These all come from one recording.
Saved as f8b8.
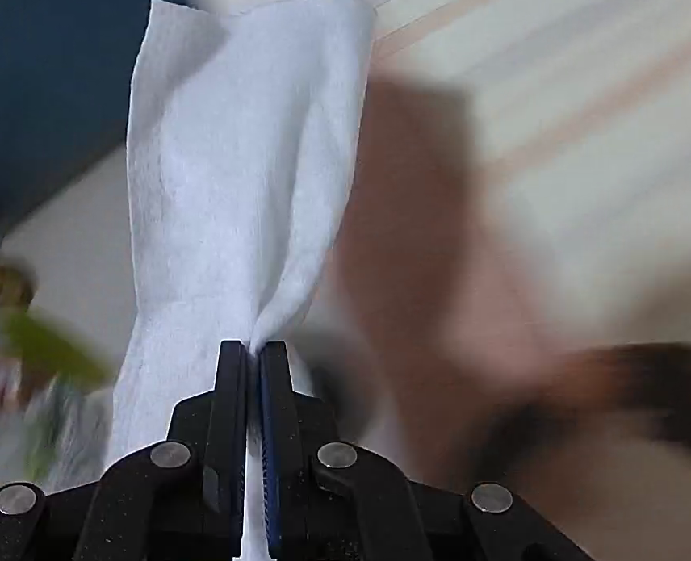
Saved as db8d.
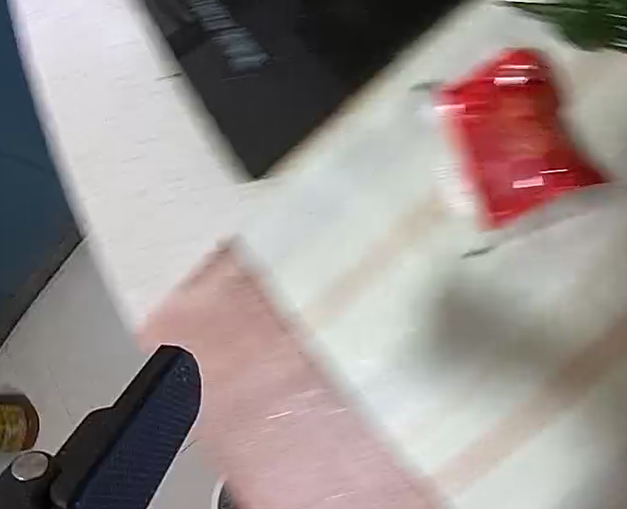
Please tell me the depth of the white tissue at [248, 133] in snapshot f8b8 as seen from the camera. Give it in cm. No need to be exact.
14
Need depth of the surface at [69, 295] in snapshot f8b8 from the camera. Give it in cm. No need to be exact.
127
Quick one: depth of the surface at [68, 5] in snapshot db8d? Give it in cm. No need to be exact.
35
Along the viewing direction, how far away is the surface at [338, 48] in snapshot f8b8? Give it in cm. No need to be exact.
14
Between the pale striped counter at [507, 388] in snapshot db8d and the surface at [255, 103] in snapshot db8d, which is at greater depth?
surface at [255, 103] in snapshot db8d
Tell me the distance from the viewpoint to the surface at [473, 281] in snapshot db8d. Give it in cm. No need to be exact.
21
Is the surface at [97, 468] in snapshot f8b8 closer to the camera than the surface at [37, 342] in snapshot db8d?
Yes
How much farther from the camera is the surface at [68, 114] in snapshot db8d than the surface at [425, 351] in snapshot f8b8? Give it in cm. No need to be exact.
13
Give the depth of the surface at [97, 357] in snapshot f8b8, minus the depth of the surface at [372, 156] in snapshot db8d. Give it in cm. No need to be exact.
97
